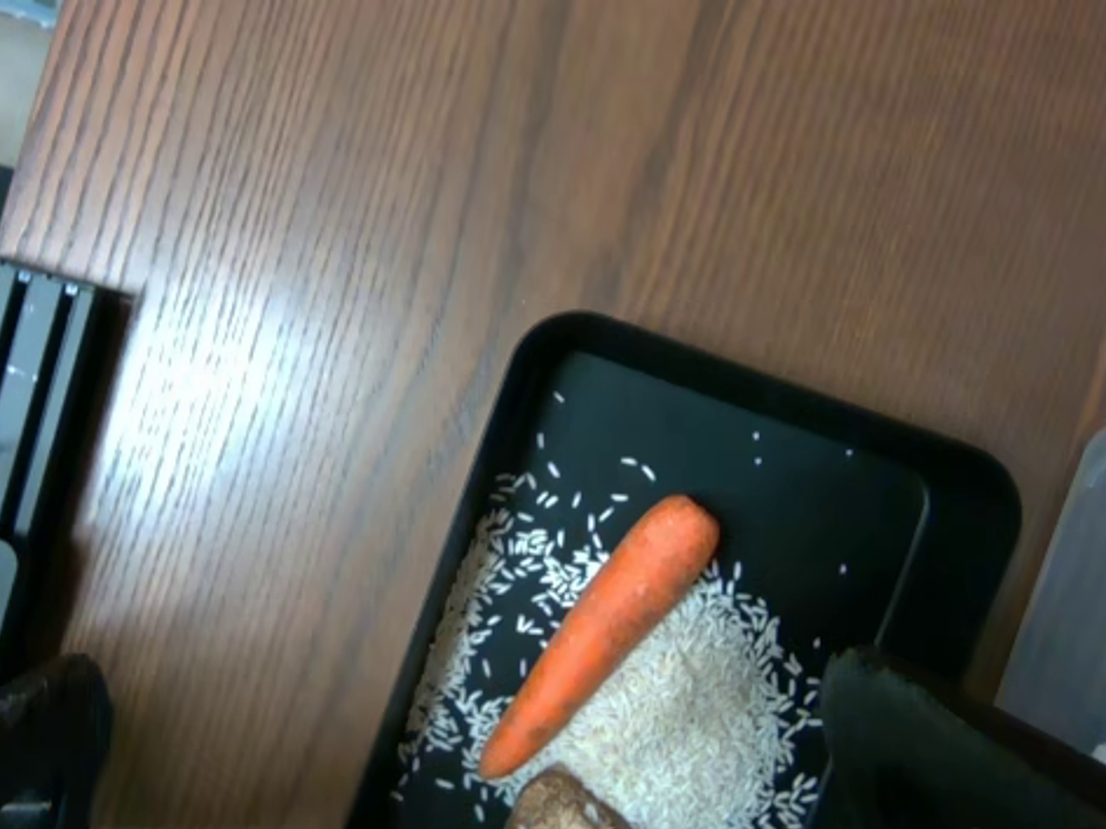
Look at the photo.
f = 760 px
<question>Measure the width of the carrot at [640, 584] from the image. Measure in cm.</question>
<answer>2.7 cm</answer>
<question>Depth of the carrot at [640, 584] from the viewer in cm?</question>
<answer>28.1 cm</answer>
<question>Could you tell me how long the carrot at [640, 584] is in the real world in cm?</question>
<answer>13.5 cm</answer>
